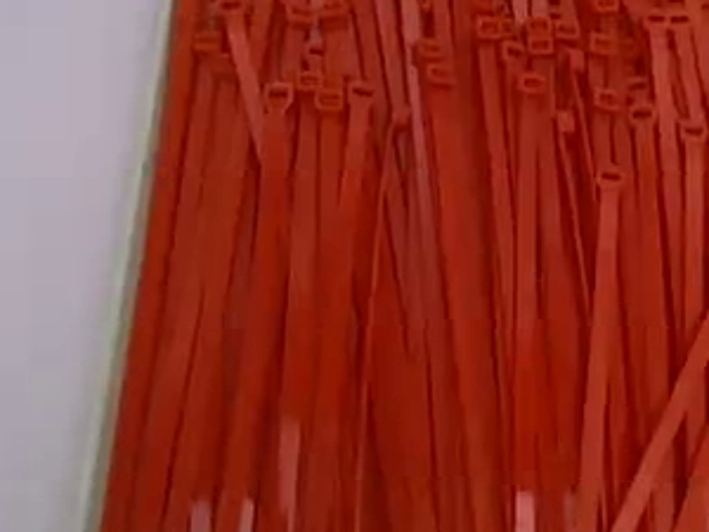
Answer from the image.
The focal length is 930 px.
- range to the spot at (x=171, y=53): 31.3 cm
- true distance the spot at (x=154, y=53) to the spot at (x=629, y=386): 18.6 cm
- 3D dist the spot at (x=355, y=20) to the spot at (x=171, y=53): 6.1 cm
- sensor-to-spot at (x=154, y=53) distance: 31.4 cm
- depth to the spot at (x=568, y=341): 27.3 cm
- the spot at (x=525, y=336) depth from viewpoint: 27.0 cm
